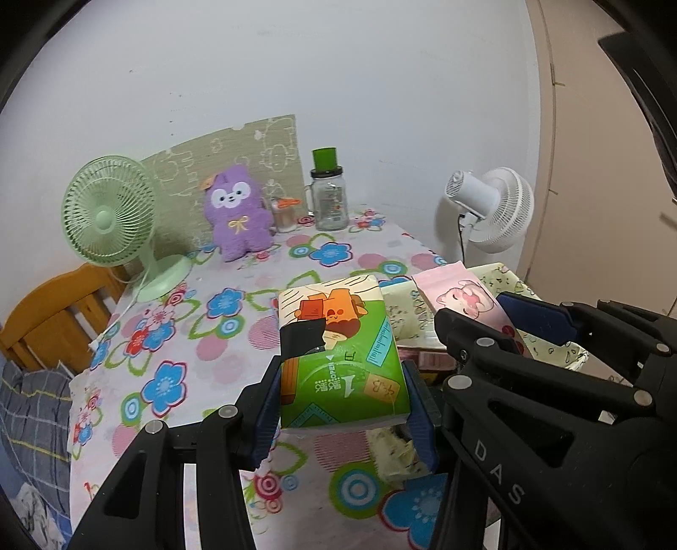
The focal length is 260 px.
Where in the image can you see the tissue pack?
(339, 359)

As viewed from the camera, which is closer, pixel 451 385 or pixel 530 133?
pixel 451 385

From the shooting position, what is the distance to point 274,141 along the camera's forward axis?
21.21 inches

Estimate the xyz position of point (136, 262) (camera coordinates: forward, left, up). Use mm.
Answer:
(553, 570, 91)

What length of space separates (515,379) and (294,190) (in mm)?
666

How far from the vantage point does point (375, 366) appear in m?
0.10

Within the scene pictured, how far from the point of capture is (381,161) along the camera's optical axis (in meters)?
0.66

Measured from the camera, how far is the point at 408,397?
0.09 meters

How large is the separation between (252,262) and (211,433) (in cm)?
48.3

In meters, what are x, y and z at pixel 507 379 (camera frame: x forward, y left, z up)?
(0.066, -0.051, -0.026)

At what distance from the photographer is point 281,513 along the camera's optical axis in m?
0.17

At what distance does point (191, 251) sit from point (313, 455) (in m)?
0.61

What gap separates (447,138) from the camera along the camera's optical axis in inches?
26.60

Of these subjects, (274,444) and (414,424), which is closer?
(414,424)

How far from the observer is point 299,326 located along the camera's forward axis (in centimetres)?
11.5

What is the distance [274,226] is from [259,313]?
0.29 m

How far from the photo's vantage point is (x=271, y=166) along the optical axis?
0.57 meters

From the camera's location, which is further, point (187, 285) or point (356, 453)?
point (187, 285)
